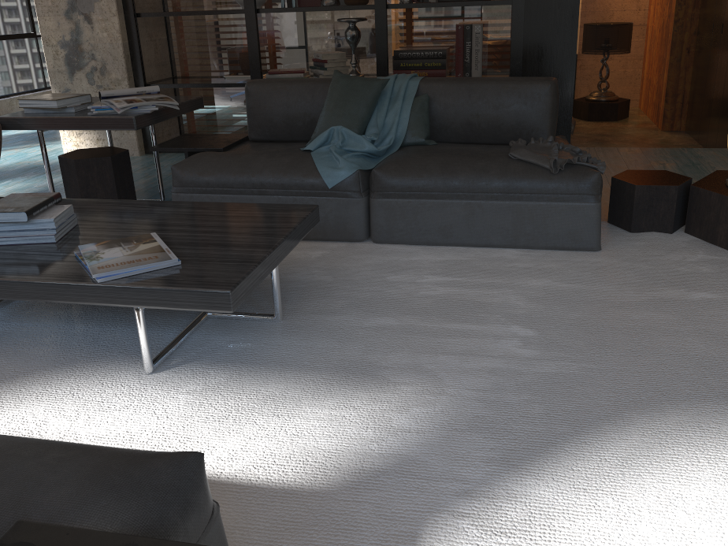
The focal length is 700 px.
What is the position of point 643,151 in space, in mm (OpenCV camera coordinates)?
(1999, -868, 4969)

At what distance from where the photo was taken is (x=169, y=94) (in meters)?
5.89

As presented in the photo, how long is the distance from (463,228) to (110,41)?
3.45 metres

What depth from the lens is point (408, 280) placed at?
2832mm

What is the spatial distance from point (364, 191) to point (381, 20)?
2065mm

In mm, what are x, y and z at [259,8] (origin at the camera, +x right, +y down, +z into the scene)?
(-798, -2024, 5352)

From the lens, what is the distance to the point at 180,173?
11.1 ft

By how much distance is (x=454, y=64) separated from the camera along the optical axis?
5388 mm

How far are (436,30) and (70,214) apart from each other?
3.58 metres

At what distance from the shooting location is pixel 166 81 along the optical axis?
18.2 feet

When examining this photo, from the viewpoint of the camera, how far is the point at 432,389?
2.03 m

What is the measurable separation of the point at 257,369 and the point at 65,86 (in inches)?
164

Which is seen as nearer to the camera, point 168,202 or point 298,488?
point 298,488

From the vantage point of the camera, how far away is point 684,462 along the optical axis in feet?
5.48

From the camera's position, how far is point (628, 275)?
2789 mm

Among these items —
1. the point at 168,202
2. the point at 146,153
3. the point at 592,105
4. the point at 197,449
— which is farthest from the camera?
the point at 592,105

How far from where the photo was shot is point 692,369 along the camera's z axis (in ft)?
6.79

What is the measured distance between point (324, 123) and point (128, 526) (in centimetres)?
272

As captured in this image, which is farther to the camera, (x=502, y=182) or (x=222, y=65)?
(x=222, y=65)

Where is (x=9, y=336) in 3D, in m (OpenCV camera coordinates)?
(-1.24, 0.22, 2.46)

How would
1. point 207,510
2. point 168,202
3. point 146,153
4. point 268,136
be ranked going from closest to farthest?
point 207,510 < point 168,202 < point 268,136 < point 146,153

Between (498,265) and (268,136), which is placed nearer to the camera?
(498,265)

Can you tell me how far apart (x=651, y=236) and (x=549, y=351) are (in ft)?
4.23
